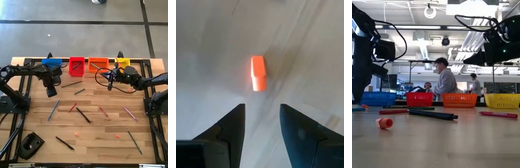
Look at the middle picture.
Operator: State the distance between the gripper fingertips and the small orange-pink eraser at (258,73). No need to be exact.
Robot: 3 centimeters
